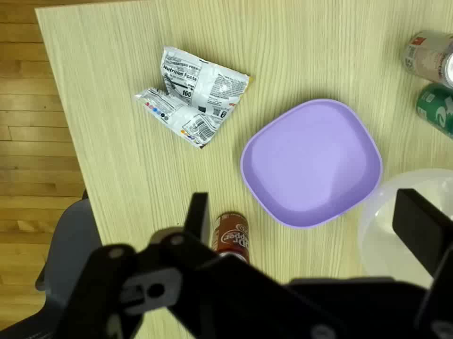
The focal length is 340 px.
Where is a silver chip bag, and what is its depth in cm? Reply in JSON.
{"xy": [205, 84], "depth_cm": 45.2}
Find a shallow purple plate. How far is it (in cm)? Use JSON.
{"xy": [310, 159], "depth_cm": 51.8}
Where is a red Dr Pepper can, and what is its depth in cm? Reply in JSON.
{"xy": [230, 233], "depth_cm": 50.5}
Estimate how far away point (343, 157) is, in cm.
51.7
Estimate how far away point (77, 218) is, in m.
0.889
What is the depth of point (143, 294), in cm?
10.3
